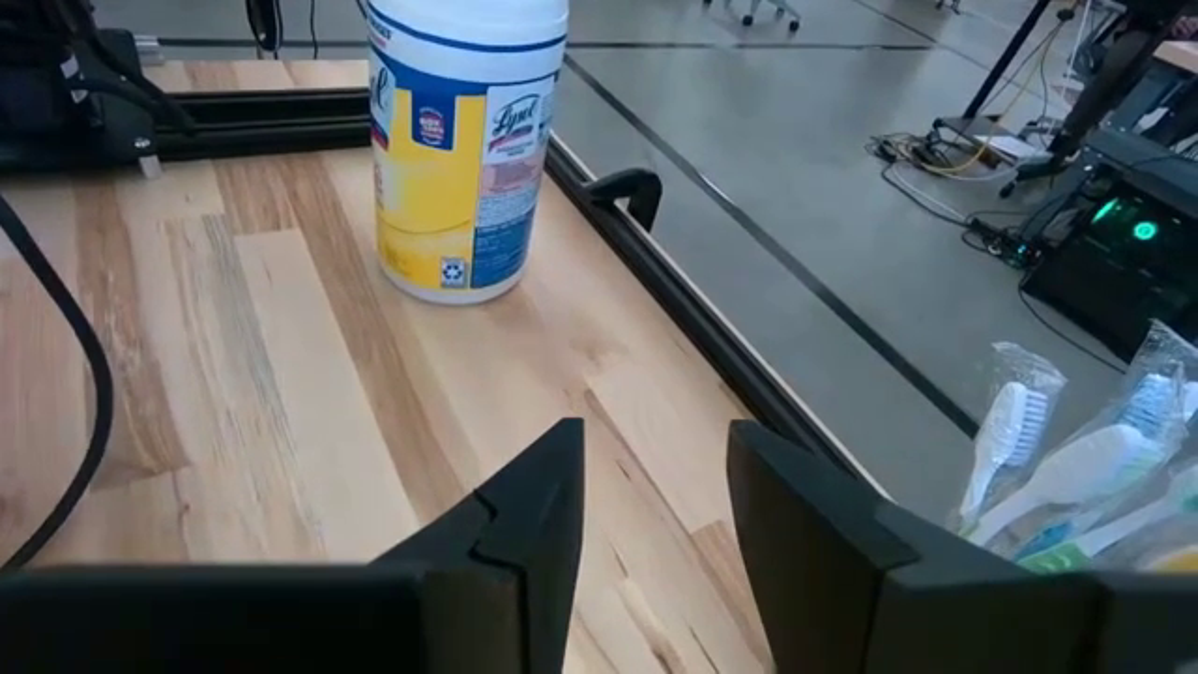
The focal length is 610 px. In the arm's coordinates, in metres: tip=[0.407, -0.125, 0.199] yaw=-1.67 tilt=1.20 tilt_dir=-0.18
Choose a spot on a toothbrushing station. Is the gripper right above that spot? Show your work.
Toothbrushing station: at (1097, 476)
Going straight down, the gripper lands: below the image
Gap right in the image ≈ 0.155 m
Gap up in the image ≈ 0.041 m
Image right, in the arm's axes = (cos(yaw), sin(yaw)) = (cos(-1.67), sin(-1.67)) = (-0.099, -0.995)
Image up, in the arm's axes = (-sin(yaw), cos(yaw)) = (0.995, -0.099)
Move = gap right × image right + gap up × image up = 0.155 × (-0.099, -0.995) + 0.041 × (0.995, -0.099) = (0.025, -0.158) m
New position = tip + move = (0.407, -0.125) + (0.025, -0.158) = (0.432, -0.283) m
Distance to move = √(0.025² + (-0.158)²) = 0.160 m
Lined up (within 0.02 m)? 0.160 ≥ 0.02, so no
